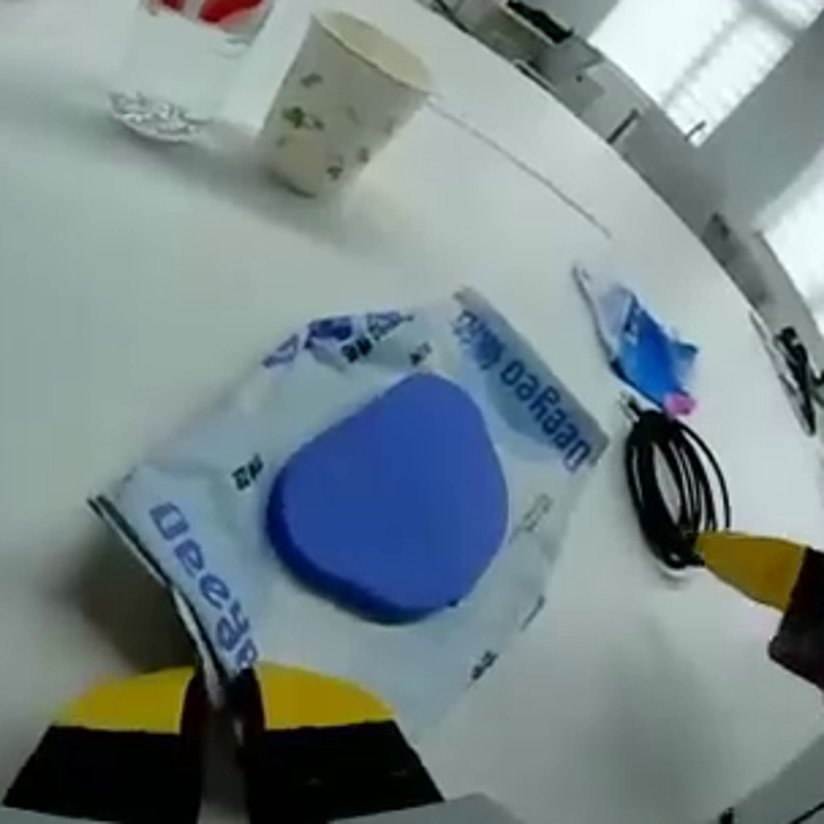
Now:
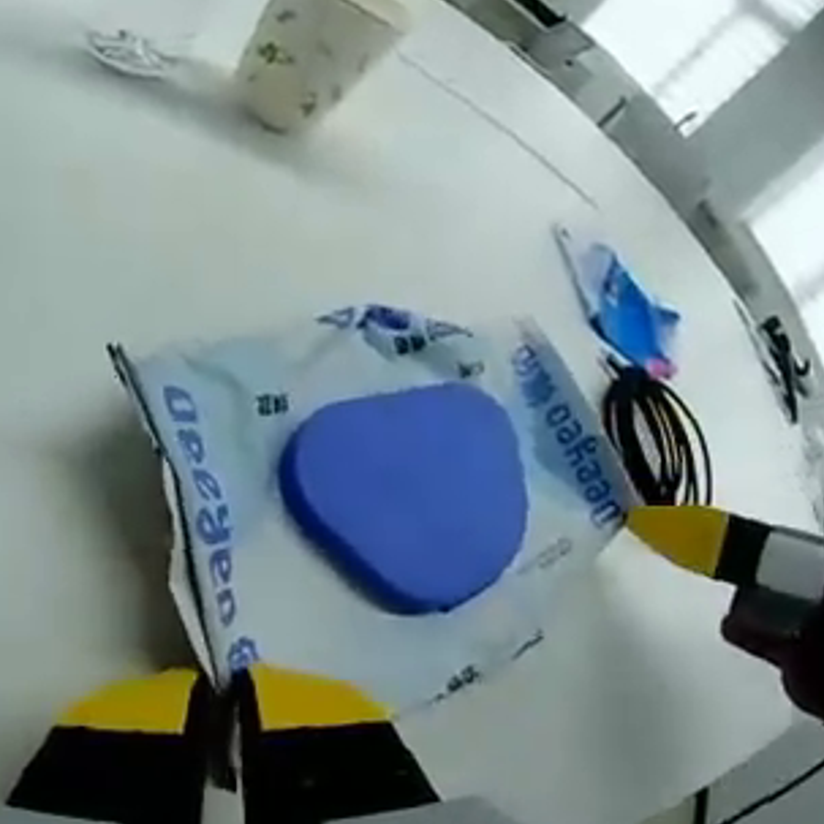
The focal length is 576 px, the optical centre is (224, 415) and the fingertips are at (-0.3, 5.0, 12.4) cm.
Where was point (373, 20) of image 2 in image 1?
[399, 84]
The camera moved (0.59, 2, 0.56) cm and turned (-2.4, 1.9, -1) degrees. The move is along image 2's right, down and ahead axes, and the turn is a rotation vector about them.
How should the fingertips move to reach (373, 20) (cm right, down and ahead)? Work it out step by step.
Same point in image 1: (399, 84)
Lens distortion: too large to triangulate
Depth ≈ 19.4 cm
Right of the camera ≈ 6.3 cm
Down from the camera ≈ -16.6 cm
From the fingertips = (right, down, depth) − fingertips = (6.3, -16.6, 19.4) − (-0.3, 5.0, 12.4) = (6.6, -21.6, 7.0) cm
Would closing now pinch that exact spot? no
